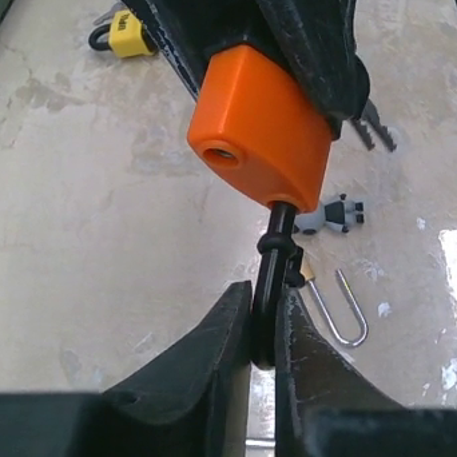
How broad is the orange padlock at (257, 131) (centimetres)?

4.0 cm

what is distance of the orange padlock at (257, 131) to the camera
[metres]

0.123 m

